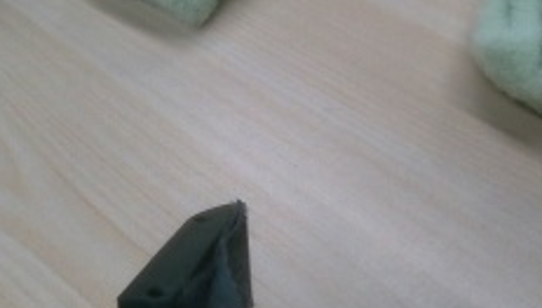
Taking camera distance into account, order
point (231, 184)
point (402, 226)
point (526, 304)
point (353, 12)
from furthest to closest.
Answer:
point (353, 12) > point (231, 184) > point (402, 226) > point (526, 304)

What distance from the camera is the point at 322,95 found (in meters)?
0.173

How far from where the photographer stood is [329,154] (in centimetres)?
15.9

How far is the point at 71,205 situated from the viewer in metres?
0.171

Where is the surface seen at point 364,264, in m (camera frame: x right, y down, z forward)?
(0.026, 0.031, 0.137)

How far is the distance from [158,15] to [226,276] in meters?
0.151

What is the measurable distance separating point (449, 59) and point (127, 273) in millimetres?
123

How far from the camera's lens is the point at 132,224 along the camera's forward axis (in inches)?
6.38

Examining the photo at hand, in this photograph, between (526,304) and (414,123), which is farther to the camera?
(414,123)

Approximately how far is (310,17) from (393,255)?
98mm

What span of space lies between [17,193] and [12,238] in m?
0.016

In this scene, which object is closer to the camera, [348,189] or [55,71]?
[348,189]

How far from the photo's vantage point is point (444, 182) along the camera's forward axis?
0.145 metres

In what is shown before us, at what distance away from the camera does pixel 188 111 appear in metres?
0.181

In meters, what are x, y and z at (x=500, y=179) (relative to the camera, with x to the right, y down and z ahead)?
(0.067, 0.007, 0.141)

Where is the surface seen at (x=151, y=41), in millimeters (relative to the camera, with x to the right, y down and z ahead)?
(-43, -41, 204)

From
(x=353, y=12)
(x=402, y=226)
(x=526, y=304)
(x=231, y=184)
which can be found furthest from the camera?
(x=353, y=12)

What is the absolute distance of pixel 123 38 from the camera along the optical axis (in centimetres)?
20.8

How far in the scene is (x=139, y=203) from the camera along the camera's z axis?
166 millimetres

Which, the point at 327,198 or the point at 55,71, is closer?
the point at 327,198

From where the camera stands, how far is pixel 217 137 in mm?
173

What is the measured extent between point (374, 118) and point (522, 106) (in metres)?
0.047

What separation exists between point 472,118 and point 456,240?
4.3 centimetres
